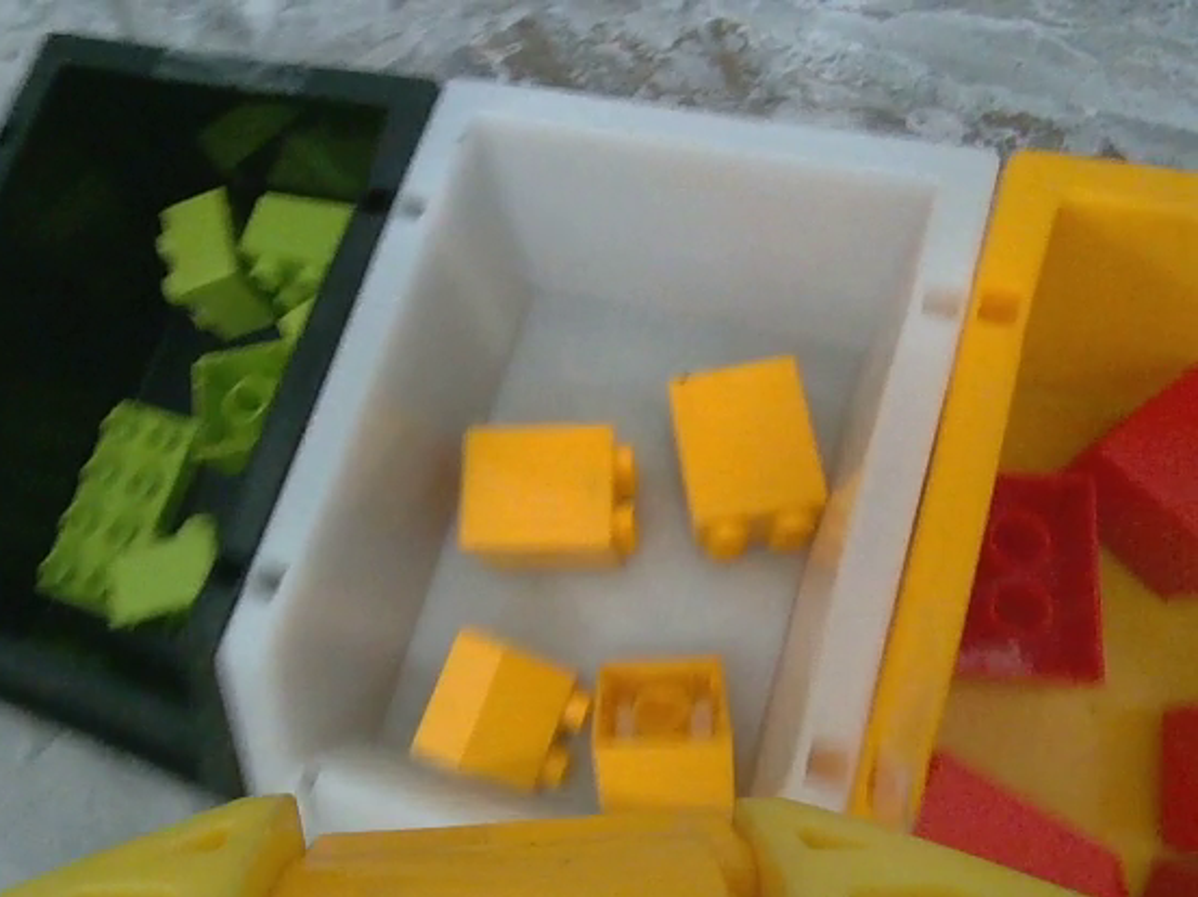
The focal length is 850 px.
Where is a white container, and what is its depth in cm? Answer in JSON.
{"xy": [583, 250], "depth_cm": 22.8}
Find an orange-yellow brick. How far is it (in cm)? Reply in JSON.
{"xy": [501, 713], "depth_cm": 20.5}
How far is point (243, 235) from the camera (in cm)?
26.1
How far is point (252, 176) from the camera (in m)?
0.246
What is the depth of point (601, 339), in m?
0.253
